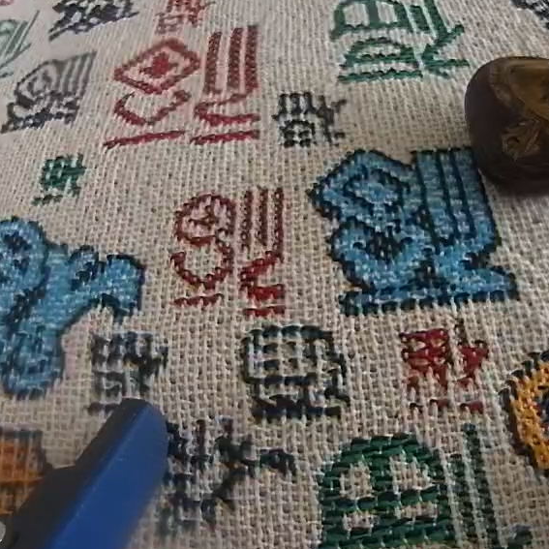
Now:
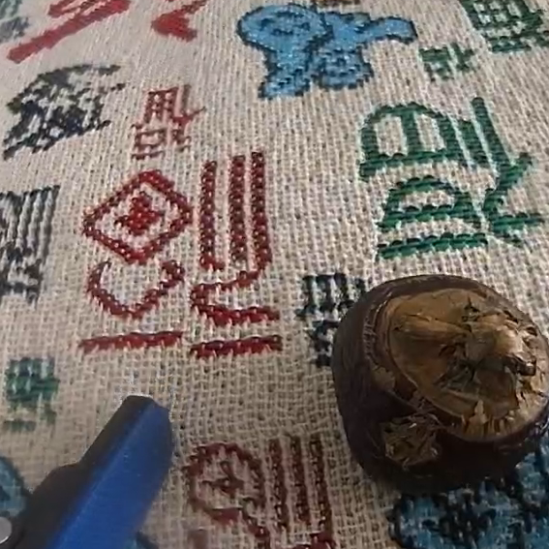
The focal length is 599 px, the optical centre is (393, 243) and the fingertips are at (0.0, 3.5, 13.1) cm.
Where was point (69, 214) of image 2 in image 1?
[103, 69]
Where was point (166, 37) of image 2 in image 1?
out of view
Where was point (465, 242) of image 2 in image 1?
[405, 75]
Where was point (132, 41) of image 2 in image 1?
out of view
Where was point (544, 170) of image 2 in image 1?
[474, 35]
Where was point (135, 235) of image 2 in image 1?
[154, 78]
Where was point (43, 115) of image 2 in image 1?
[83, 11]
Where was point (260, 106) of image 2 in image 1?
out of view
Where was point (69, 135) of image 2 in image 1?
[105, 22]
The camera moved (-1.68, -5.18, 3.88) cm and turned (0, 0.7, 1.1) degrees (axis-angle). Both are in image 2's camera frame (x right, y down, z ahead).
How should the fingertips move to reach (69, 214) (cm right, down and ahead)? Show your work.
Same point in image 1: (103, 69)
Lens distortion: too large to triangulate
Estimated depth ≈ 14.8 cm
Right of the camera ≈ -8.9 cm
Down from the camera ≈ -0.8 cm
Offset = (right, down, depth) - fingertips = (-8.9, -0.8, 14.8) - (0.0, 3.5, 13.1) = (-8.9, -4.3, 1.7) cm
Between the fingers? no
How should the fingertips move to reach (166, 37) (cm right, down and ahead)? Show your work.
Same point in image 1: out of view, so can't triangulate
Estimated depth ≈ 19.8 cm
Right of the camera ≈ -8.3 cm
Down from the camera ≈ -7.5 cm
Offset = (right, down, depth) - fingertips = (-8.3, -7.5, 19.8) - (0.0, 3.5, 13.1) = (-8.3, -11.0, 6.7) cm
Between the fingers? no
